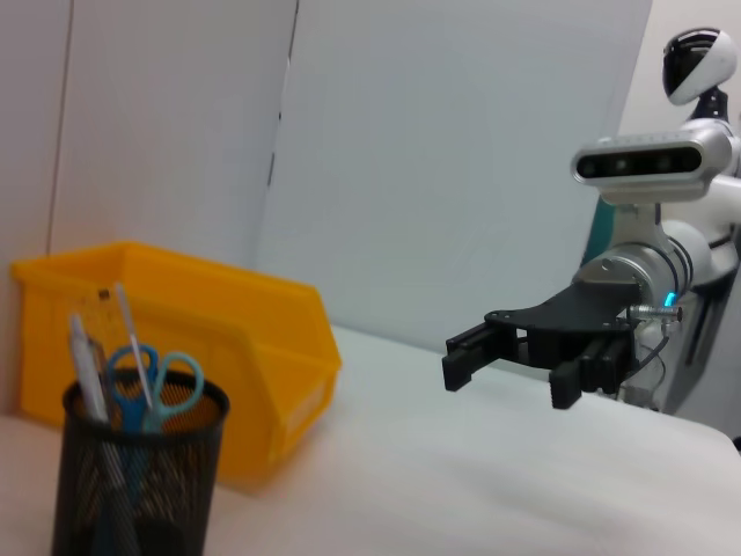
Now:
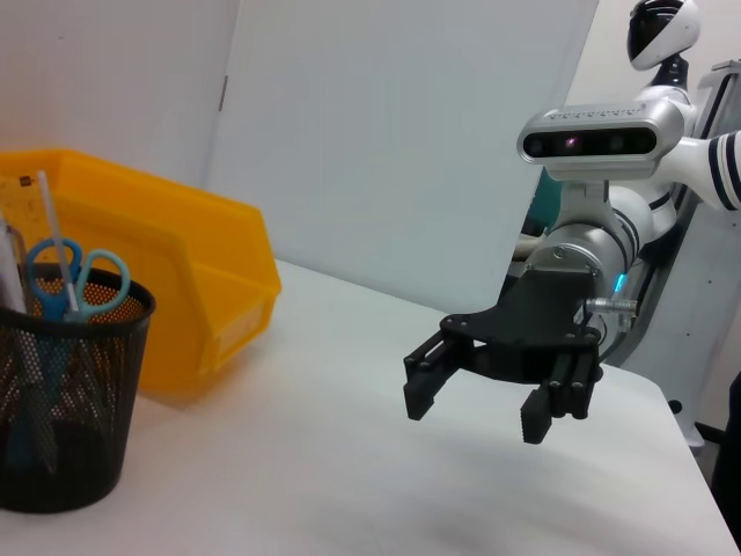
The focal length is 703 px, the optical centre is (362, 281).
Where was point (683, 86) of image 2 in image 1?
[724, 118]
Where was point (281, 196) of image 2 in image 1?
[332, 264]
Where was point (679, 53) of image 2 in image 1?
[717, 86]
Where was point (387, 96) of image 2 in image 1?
[430, 162]
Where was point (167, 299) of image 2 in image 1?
[236, 390]
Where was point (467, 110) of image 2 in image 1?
[510, 170]
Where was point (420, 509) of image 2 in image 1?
out of view
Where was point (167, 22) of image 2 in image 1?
[217, 112]
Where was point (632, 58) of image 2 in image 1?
[669, 94]
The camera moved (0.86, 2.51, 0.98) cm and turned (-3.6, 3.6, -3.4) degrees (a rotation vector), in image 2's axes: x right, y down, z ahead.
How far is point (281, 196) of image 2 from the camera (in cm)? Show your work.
Match in image 1: (332, 264)
Lens distortion: small
With the camera's turn undone = (332, 264) rotated by (3.6, -3.6, 3.4) degrees = (290, 216)
Shift in y = 216 − 196 = 20 px
Pixels from centre = 216 − 281 = -65 px
Depth = (focal length × move down − pixels from centre × move ahead) / shift = (703 × 2.51 − (-65) × 0.98) / 20 = (1764.53 − (-63.7)) / 20 = 1828.23 / 20 = 91.4 cm
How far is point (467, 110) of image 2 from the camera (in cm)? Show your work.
Match in image 1: (510, 170)
Lens distortion: small
With the camera's turn undone = (510, 170) rotated by (3.6, -3.6, 3.4) degrees = (473, 133)
Shift in y = 133 − 110 = 23 px
Pixels from centre = 133 − 281 = -148 px
Depth = (focal length × move down − pixels from centre × move ahead) / shift = (703 × 2.51 − (-148) × 0.98) / 23 = (1764.53 − (-145.04)) / 23 = 1909.57 / 23 = 83.0 cm
